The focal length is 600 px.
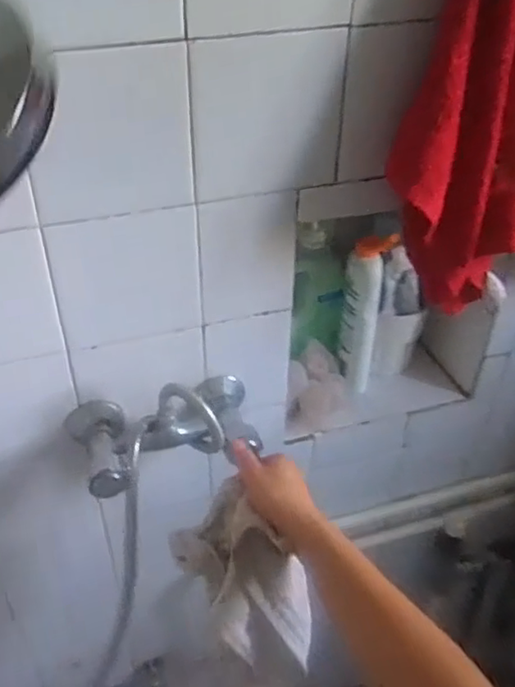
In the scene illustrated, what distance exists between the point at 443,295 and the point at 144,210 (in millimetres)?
327

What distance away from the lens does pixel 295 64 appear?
52.5cm

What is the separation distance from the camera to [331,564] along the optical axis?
1.655 feet

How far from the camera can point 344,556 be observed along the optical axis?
0.496 m

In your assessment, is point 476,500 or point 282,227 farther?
point 476,500

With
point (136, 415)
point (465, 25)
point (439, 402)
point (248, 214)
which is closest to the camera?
point (465, 25)

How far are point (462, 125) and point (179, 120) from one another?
255mm

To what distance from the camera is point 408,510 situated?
1032 millimetres

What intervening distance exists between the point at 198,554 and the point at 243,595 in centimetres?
7.7

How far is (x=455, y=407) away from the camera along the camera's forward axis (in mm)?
909

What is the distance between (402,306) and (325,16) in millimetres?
441

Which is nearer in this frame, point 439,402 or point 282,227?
point 282,227

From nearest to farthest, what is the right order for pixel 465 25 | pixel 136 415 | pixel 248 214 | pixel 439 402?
pixel 465 25 → pixel 248 214 → pixel 136 415 → pixel 439 402

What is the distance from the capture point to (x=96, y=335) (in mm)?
628

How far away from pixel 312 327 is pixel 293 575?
381 millimetres

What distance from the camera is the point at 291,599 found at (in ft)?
1.841

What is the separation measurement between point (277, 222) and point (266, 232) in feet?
0.051

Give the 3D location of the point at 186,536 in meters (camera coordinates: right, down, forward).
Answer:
(-0.073, 0.194, 0.620)

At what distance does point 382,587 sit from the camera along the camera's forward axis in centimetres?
47.7

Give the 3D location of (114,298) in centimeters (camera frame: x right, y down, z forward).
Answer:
(-14.9, -4.8, 61.4)

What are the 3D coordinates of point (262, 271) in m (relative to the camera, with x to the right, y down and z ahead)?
(0.004, -0.080, 0.650)

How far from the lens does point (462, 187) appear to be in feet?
1.872

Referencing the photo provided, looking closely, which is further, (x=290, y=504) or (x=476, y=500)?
(x=476, y=500)
